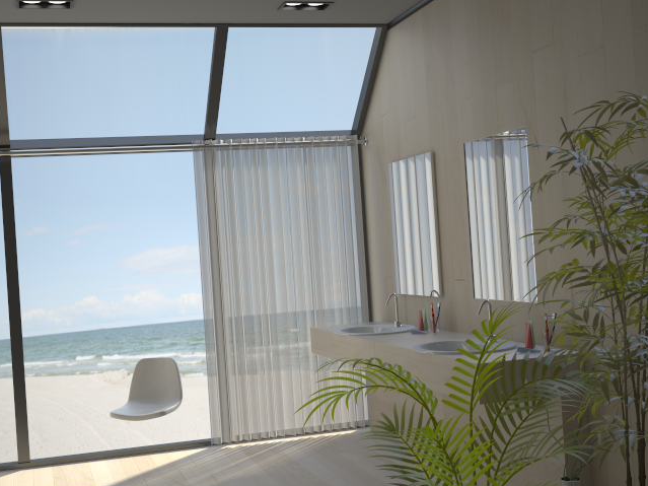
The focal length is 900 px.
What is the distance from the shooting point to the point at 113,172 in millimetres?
16005

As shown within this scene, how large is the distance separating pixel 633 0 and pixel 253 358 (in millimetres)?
3504

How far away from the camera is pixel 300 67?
16465mm

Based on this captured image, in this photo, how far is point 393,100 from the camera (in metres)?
5.94

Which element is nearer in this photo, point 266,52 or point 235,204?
point 235,204

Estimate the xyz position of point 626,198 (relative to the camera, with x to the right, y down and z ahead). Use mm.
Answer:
(981, -145, 2990)

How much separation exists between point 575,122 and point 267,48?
12.9 metres

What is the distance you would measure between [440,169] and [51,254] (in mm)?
11743

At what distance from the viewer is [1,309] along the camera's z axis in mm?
15366

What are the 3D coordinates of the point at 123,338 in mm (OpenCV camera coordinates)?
(-3620, 1719, 15990)

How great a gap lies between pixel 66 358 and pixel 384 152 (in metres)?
11.1

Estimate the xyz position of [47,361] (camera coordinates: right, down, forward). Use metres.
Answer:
(-4.90, 2.10, 15.62)

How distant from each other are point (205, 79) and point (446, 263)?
11.8m

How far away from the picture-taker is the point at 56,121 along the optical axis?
51.8ft

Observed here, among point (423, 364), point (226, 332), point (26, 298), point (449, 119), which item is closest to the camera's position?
point (423, 364)

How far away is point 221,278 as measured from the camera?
615 centimetres

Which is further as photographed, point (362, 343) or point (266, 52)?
point (266, 52)

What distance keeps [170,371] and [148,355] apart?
34.9ft

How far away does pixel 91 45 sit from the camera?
15956 mm

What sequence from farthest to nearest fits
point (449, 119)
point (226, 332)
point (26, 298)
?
point (26, 298) → point (226, 332) → point (449, 119)

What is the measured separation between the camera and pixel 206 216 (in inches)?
239

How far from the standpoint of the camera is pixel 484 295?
495cm

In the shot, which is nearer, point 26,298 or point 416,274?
point 416,274
